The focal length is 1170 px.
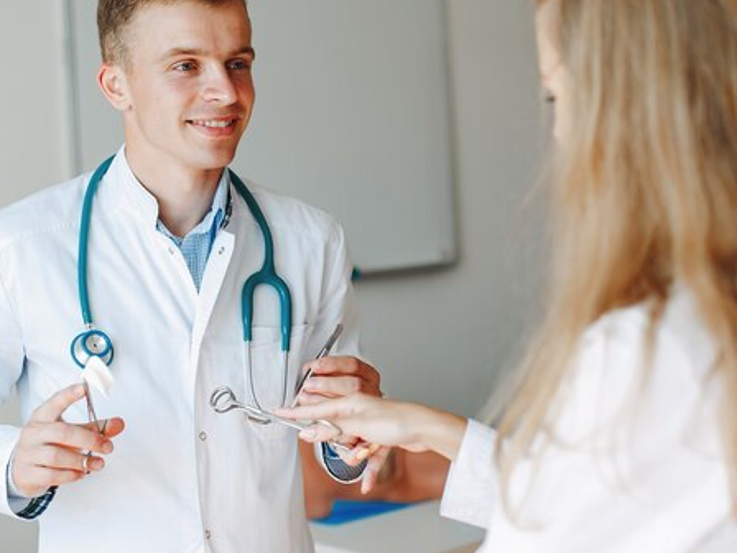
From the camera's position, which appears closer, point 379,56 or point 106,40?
point 106,40

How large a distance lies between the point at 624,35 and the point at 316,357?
95 cm

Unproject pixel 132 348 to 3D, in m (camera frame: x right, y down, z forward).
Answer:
(-0.33, 0.10, 1.65)

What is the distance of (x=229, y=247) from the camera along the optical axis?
5.66 feet

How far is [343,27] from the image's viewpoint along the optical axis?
369 centimetres

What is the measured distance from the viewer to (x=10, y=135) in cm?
301

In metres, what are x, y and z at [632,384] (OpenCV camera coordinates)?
(0.21, 0.09, 0.95)

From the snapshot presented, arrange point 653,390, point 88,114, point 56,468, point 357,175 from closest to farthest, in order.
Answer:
point 653,390
point 56,468
point 88,114
point 357,175

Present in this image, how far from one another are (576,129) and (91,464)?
778mm

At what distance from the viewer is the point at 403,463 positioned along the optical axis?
3.05 m

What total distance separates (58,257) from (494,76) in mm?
2738

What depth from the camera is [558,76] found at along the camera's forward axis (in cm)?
108

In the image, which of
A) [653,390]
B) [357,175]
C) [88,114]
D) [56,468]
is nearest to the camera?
[653,390]

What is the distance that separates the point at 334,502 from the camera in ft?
9.91

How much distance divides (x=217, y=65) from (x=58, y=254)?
365 mm

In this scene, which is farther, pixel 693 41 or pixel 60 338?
pixel 60 338

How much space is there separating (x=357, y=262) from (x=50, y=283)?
6.95 feet

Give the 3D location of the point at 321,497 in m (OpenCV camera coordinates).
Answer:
(-0.12, 0.55, 2.93)

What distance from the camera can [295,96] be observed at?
11.7 ft

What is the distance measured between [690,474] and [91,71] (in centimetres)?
249

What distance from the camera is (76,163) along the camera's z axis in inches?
122

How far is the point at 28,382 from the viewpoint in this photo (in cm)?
167

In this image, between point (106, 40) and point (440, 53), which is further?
point (440, 53)
